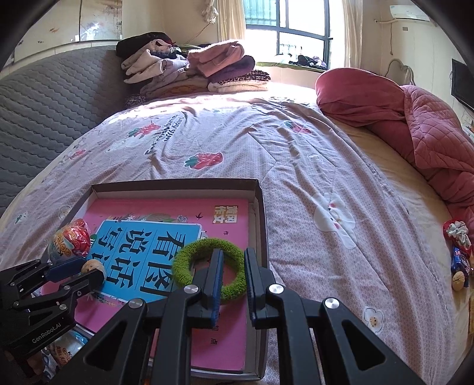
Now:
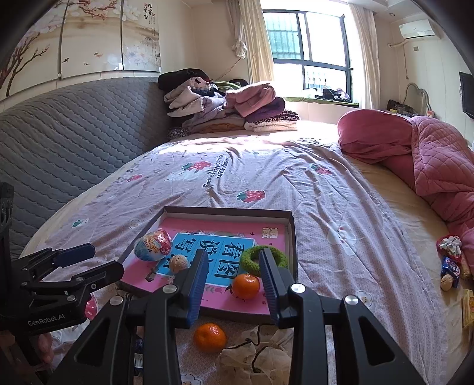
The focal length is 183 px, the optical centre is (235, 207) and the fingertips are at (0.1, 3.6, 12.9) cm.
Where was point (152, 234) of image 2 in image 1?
[63, 230]
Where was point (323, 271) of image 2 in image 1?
[312, 278]
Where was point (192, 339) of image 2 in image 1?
out of view
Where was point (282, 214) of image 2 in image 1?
[243, 184]
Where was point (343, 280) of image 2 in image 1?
[344, 293]
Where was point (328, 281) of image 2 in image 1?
[321, 296]
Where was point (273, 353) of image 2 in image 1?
out of view
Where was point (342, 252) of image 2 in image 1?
[339, 244]
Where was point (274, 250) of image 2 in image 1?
[227, 246]
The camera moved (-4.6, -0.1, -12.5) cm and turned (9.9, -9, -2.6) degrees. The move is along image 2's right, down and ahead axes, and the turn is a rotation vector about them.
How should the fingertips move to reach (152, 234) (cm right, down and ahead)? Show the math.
In image 1: (63, 230)
Lens distortion: too large to triangulate
Depth by eye ≈ 30.5 cm
Right of the camera ≈ -15.1 cm
Down from the camera ≈ 5.0 cm
Offset = (right, down, depth) - fingertips = (-15.1, 5.0, 30.5) - (0.1, 3.6, 12.9) = (-15.2, 1.4, 17.6) cm
If I closed now, would that point be between the fingertips? no
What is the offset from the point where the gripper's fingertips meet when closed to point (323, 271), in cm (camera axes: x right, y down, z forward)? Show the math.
In image 1: (312, 278)
Lens distortion: large, but it has little effect on this depth
Corrected for the turn = (312, 278) rotated by (-9.9, 9, 2.6) degrees = (353, 331)
Parallax in y = 331 - 271 = 60 px
Pixels from centre = 331 - 207 = 124 px
Depth = (focal length * move down - pixels from centre * move ahead) / parallax = (183 * (-0.1) - 124 * (-12.5)) / 60 = (-18.3 - (-1550)) / 60 = 1531.7 / 60 = 25.5 cm
Right of the camera ≈ 14.2 cm
Down from the camera ≈ 10.2 cm
Offset = (right, down, depth) - fingertips = (14.2, 10.2, 25.5) - (0.1, 3.6, 12.9) = (14.1, 6.6, 12.6) cm
If I closed now, would that point be between the fingertips? no
